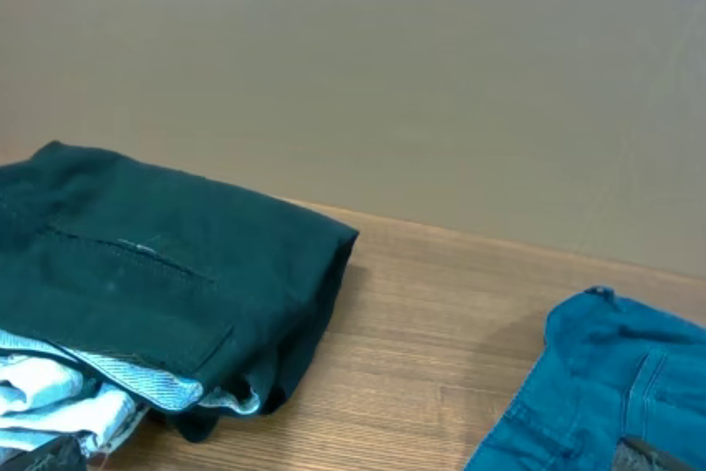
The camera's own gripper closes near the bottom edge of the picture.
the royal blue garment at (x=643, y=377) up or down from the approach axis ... Down.
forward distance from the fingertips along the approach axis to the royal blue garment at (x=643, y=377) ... 0.255 metres.
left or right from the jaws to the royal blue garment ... Right.
